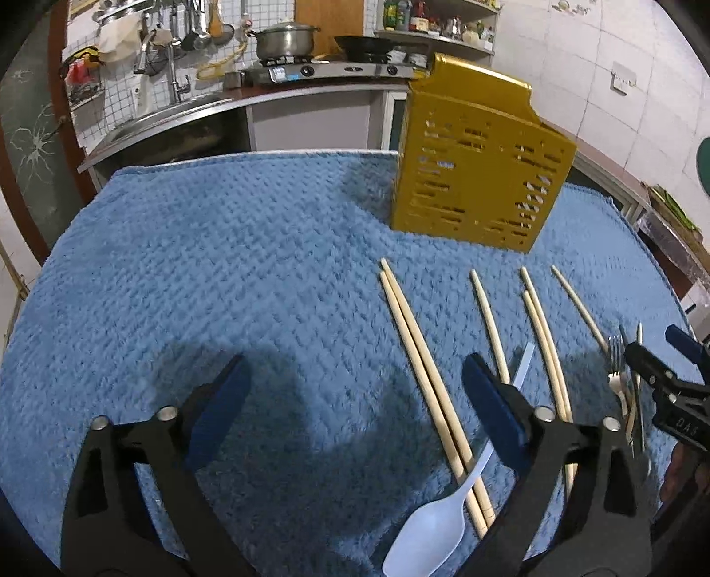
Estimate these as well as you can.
What's the distance from my viewpoint to the spot at 163,260?
[a] 5.9 cm
[b] 11.1 cm
[c] 20.9 cm

[c]

Guess how far the yellow slotted utensil holder located at 479,155 is from the lens.
[a] 18.5 cm
[b] 11.1 cm

[a]

What is the depth value of the blue textured cloth located at 221,275?
[a] 9.7 cm
[b] 2.2 cm
[c] 4.7 cm
[d] 20.3 cm

[d]

Let me know the depth of the spot at 141,169.
[a] 6.5 cm
[b] 19.1 cm
[c] 32.7 cm
[d] 11.1 cm

[c]

What is the distance between the blue textured cloth located at 221,275 and the yellow slotted utensil holder located at 479,155, measured point to point?
[a] 48.9 cm
[b] 15.5 cm
[c] 22.8 cm
[d] 33.4 cm

[c]

the spot at 231,166 further from lens than the spot at 336,330
[a] Yes
[b] No

[a]

distance from camera to the spot at 487,336?
[a] 29.1 cm
[b] 18.1 cm

[b]

